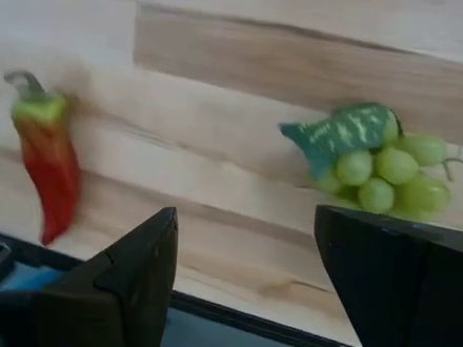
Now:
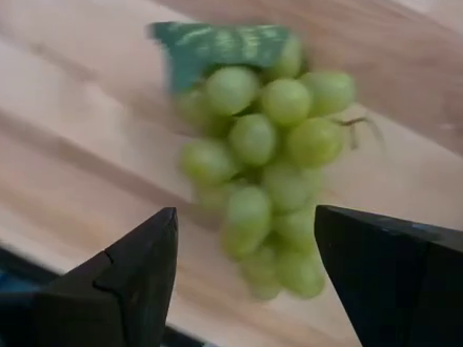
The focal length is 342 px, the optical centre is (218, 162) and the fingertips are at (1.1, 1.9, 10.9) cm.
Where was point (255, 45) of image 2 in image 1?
[365, 130]
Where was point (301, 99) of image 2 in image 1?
[409, 167]
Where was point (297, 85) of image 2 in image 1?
[403, 155]
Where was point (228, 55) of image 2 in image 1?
[349, 144]
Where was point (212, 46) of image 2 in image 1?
[335, 140]
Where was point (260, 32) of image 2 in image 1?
[366, 119]
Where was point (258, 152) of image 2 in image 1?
[382, 205]
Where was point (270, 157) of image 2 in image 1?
[391, 205]
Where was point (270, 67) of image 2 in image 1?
[380, 145]
